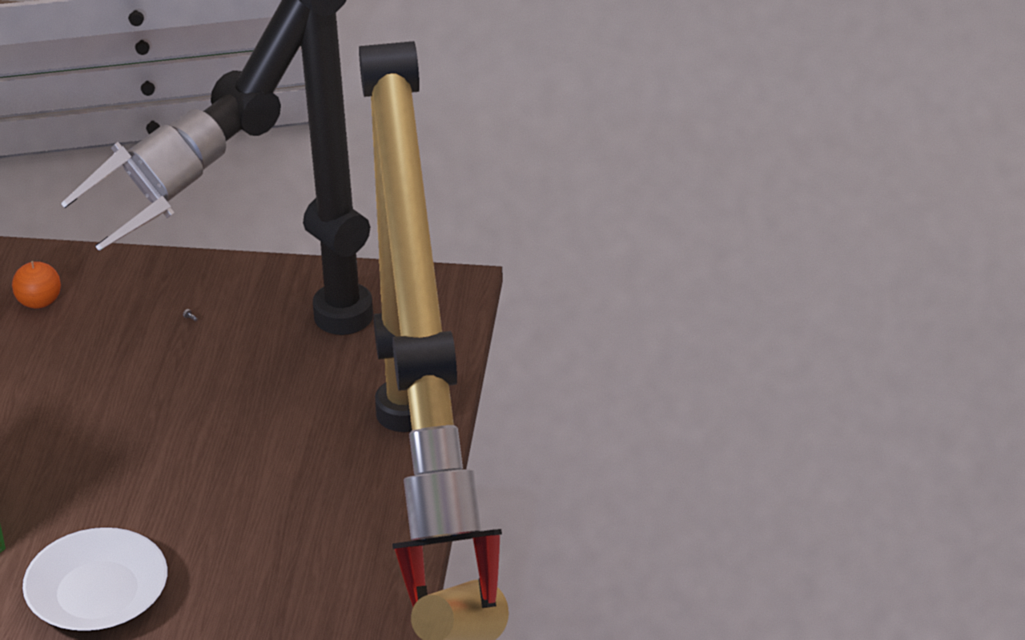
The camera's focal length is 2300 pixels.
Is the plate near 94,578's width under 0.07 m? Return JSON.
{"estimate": false}
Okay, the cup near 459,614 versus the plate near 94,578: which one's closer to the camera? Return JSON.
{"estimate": "cup"}
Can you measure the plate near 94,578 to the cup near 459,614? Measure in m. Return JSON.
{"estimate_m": 0.57}
